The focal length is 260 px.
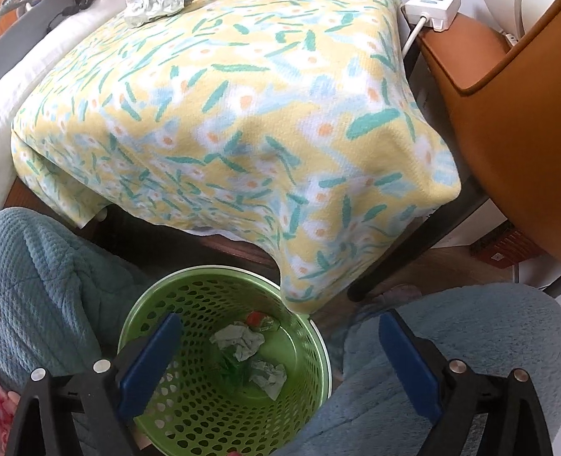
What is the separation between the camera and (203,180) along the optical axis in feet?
0.53

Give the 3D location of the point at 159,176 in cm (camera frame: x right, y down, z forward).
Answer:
(-9.7, -4.2, 18.7)

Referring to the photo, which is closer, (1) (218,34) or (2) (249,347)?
(1) (218,34)

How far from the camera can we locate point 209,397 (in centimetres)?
38.9

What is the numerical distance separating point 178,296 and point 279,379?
276 millimetres

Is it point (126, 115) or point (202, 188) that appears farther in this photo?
point (202, 188)

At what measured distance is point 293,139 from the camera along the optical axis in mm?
104

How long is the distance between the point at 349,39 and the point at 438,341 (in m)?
0.17

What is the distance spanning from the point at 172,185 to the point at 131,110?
82 mm

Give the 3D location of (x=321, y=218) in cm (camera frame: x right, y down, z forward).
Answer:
(2.1, -0.5, 12.9)

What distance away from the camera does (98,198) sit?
300 mm

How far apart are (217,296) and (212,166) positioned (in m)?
0.28

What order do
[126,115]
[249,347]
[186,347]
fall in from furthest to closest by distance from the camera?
[249,347] → [186,347] → [126,115]

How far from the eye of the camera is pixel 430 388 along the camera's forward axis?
0.195 ft

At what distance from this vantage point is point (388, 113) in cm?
9.2

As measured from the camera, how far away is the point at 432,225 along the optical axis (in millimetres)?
278

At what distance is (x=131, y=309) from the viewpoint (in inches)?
11.77

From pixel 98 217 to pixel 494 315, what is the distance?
1.447 feet

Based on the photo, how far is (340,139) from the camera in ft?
0.32

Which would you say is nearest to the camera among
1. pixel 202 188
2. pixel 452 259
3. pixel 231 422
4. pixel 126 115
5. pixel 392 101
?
pixel 392 101

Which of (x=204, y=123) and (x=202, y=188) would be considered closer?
(x=204, y=123)

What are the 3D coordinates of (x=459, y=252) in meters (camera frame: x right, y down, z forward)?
(0.460, 0.055, 0.543)

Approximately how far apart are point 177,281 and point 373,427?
264mm
